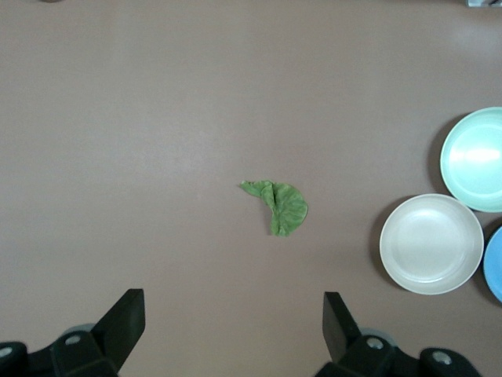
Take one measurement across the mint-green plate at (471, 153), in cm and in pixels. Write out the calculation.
Physical size ~ 17.9 cm
Edge pixels: (471, 114), (471, 207)
Size in the image = 207 - 114 = 93 px
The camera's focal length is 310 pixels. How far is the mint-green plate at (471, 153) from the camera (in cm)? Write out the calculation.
Distance from the camera = focal length * physical size / size in the image = 310 * 17.9 / 93 = 59.7 cm
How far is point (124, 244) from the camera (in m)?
0.651
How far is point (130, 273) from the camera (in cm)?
65.4
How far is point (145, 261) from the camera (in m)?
0.650
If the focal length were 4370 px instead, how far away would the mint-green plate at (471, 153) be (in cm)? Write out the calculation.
Distance from the camera = focal length * physical size / size in the image = 4370 * 17.9 / 93 = 841.1 cm
